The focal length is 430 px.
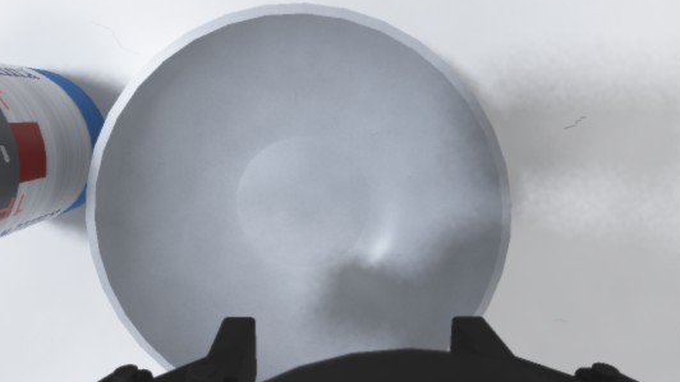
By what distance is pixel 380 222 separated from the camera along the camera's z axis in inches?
7.30

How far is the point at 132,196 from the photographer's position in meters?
0.16

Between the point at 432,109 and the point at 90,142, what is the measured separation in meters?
0.13

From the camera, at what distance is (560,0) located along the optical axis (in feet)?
0.58

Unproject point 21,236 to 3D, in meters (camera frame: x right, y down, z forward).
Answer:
(-0.142, 0.021, 0.186)

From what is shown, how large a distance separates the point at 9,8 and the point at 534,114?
0.715 feet

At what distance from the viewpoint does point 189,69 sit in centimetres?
14.5

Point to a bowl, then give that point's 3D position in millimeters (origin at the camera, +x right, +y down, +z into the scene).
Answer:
(297, 191), at (-18, 0, 182)

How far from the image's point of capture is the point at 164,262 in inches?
6.60

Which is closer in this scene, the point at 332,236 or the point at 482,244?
the point at 482,244

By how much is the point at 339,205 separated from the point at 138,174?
8.0 cm

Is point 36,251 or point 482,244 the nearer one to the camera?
point 482,244

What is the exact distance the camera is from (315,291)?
0.19 metres

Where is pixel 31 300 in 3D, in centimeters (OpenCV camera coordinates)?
(-14.1, 5.0, 19.1)

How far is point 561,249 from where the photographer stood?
0.20 m

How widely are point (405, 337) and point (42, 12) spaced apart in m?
0.19

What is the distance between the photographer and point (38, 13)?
0.17m
